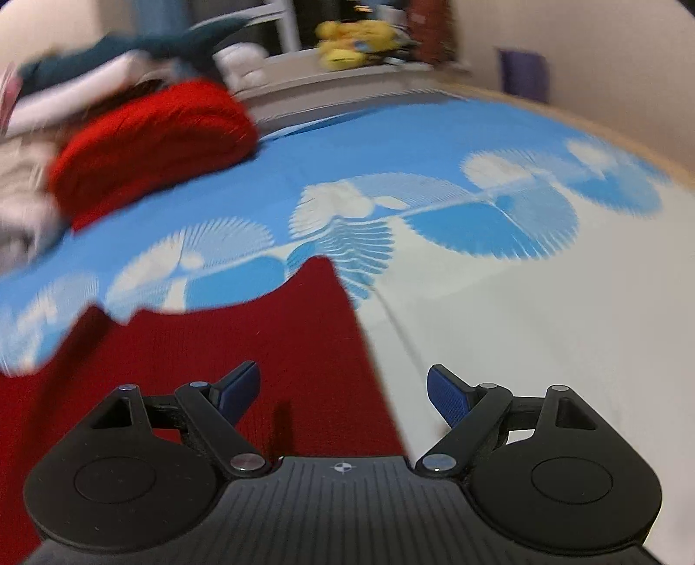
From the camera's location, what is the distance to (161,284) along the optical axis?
0.39 meters

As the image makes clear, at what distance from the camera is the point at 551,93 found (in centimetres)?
95.9

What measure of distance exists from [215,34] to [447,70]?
1019 mm

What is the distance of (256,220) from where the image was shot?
478mm

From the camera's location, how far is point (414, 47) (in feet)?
3.75

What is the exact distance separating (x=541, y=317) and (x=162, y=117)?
2.595 ft

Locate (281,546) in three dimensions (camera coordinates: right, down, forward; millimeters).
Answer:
(-9, 38, 36)

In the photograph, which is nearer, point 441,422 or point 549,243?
point 441,422

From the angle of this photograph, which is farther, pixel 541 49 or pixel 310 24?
pixel 310 24

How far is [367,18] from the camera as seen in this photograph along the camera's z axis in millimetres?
1398

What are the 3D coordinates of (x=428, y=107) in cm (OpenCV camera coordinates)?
(28.4, -62.3, 94.7)

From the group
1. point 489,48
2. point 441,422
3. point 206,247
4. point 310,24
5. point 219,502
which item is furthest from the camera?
point 310,24

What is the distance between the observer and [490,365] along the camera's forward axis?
23.7 centimetres

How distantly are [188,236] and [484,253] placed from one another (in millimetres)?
438

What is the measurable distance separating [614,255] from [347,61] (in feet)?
3.98

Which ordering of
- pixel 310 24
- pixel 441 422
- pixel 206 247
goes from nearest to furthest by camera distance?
pixel 441 422, pixel 206 247, pixel 310 24

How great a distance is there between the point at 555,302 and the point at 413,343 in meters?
0.15

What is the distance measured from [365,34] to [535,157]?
1016 millimetres

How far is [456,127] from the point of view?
0.74 m

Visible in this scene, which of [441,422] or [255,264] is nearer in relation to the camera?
[441,422]

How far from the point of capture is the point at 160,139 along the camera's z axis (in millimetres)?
608

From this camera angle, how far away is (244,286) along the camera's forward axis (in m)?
0.36

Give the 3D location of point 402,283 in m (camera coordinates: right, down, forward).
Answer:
(0.059, -0.008, 0.324)
